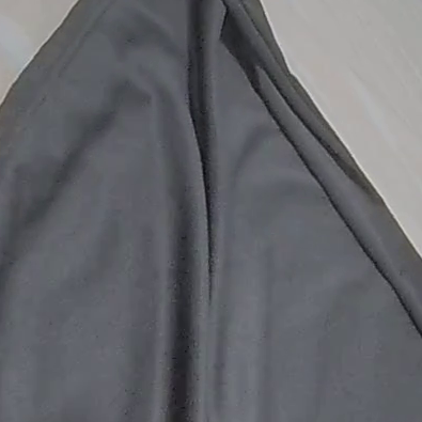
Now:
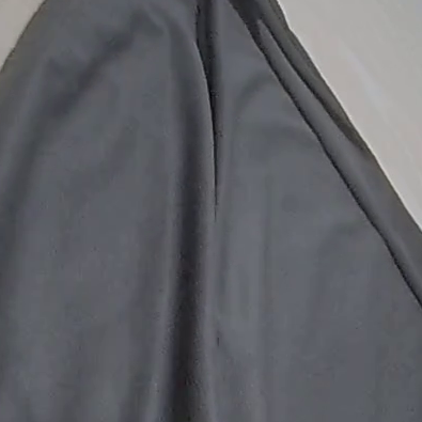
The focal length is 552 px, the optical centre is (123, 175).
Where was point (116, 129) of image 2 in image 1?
[99, 229]
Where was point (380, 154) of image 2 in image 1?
[389, 190]
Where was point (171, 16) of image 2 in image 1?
[159, 78]
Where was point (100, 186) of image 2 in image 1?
[81, 301]
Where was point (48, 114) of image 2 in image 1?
[20, 227]
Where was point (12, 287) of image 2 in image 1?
out of view
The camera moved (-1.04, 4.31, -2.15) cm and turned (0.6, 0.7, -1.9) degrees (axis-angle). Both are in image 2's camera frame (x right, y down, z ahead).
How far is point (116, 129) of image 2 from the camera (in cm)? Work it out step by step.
Match in image 1: (99, 229)
Lens distortion: small
Without the rotation = (99, 229) rotated by (-0.6, -0.7, 1.9) degrees = (90, 234)
Shift in y = 234 − 129 = 105 px
Pixels from centre = 234 − 175 = 59 px
Depth = (focal length × move down − pixels from centre × move ahead) / shift = (552 × 4.31 − 59 × (-2.15)) / 105 = (2379.12 − (-126.85)) / 105 = 2505.97 / 105 = 23.9 cm
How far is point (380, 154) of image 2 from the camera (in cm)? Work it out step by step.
Match in image 1: (389, 190)
Lens distortion: too large to triangulate
Depth ≈ 46.0 cm
